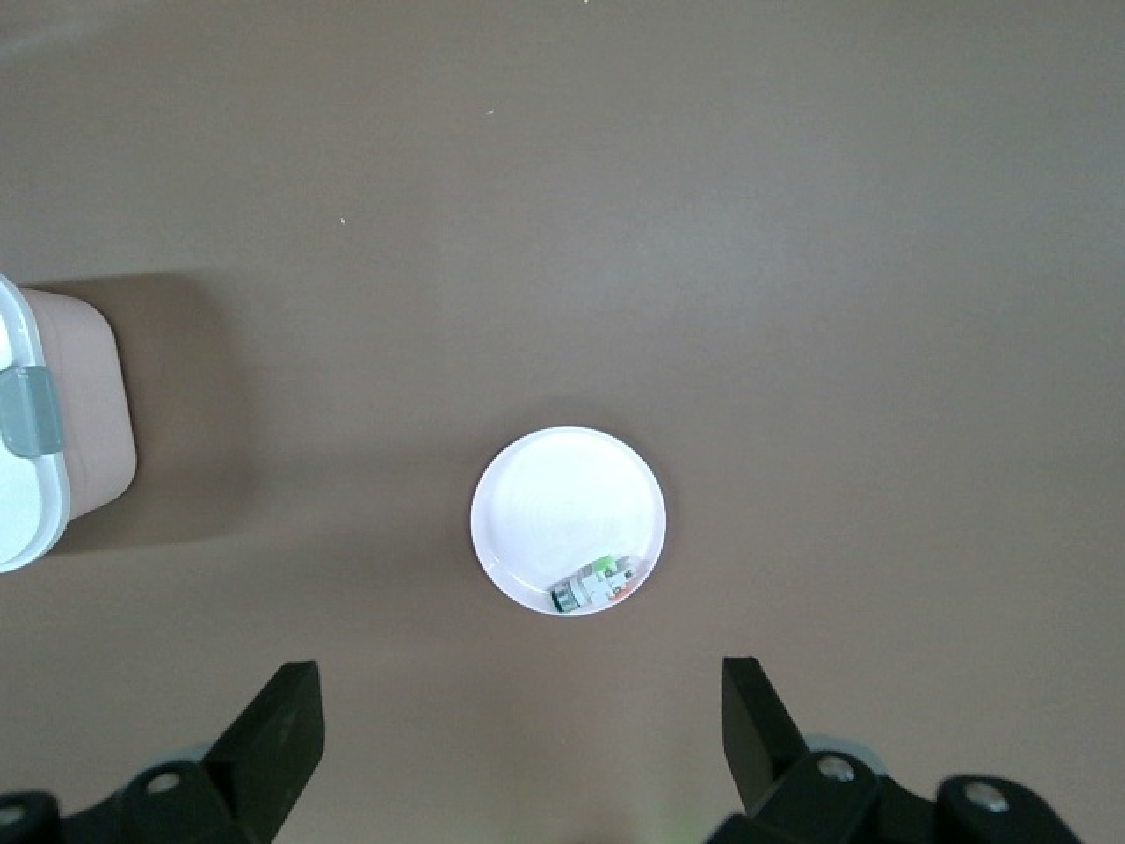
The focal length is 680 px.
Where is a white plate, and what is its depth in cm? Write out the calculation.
Location: (547, 494)
Edge pixels: (470, 521), (667, 521)
Span in the image = 667 - 470 = 197 px
Actual span ≈ 18.7 cm
Depth = focal length * actual span / span in the image = 680 * 18.7 / 197 = 64.5 cm
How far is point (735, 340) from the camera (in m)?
0.64
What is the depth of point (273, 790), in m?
0.12
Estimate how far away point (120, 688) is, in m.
0.68
